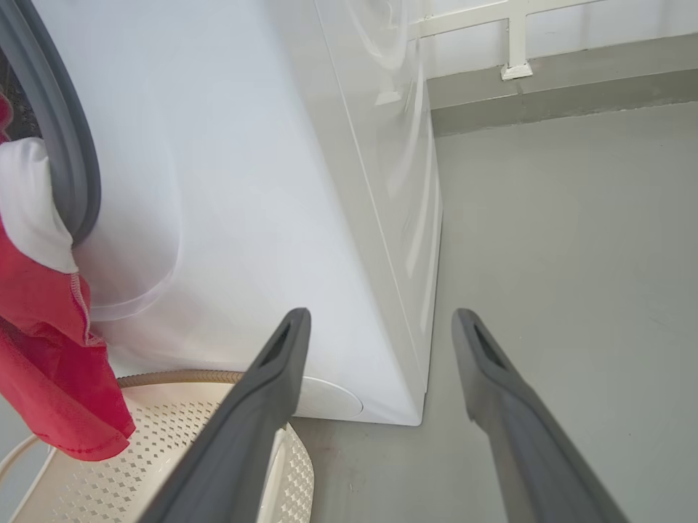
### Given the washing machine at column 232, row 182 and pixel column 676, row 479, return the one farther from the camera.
pixel column 676, row 479

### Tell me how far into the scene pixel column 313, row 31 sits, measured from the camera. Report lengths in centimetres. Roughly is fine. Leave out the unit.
16

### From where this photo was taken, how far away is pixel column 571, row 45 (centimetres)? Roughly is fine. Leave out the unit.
89

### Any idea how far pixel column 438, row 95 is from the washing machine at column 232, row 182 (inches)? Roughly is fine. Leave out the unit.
34

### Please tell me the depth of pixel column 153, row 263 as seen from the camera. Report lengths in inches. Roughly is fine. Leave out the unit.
11

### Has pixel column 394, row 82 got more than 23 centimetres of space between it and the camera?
yes

